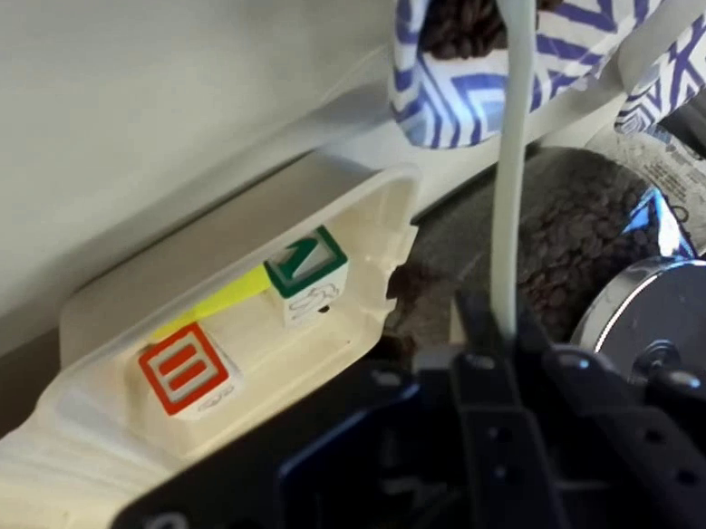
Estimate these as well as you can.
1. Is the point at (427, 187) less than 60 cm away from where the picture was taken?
yep
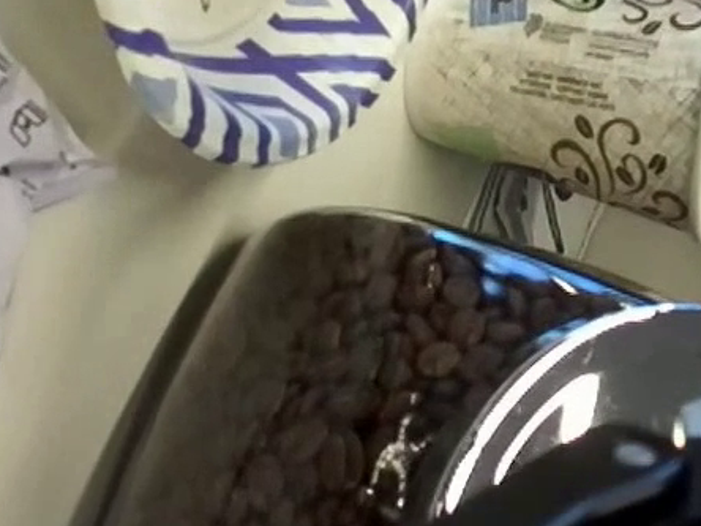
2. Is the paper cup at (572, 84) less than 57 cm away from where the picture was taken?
yep
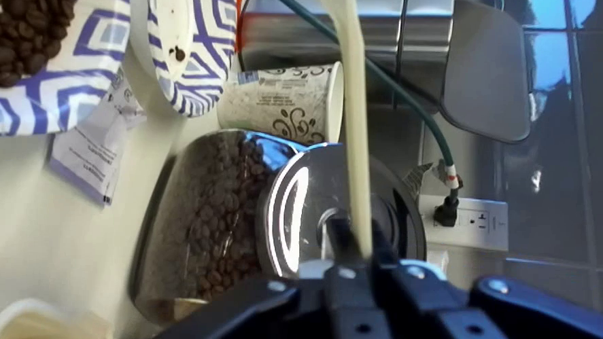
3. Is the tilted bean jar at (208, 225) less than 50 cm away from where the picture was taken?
yep
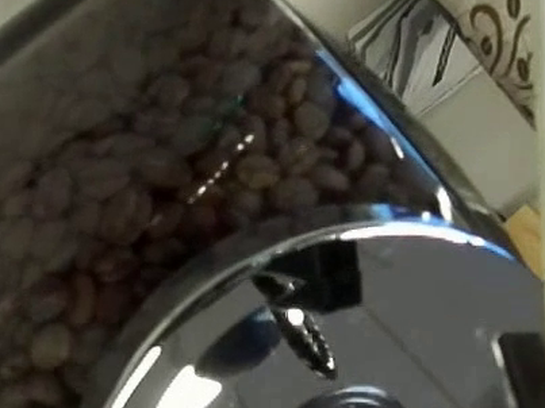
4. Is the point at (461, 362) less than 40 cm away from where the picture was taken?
yep
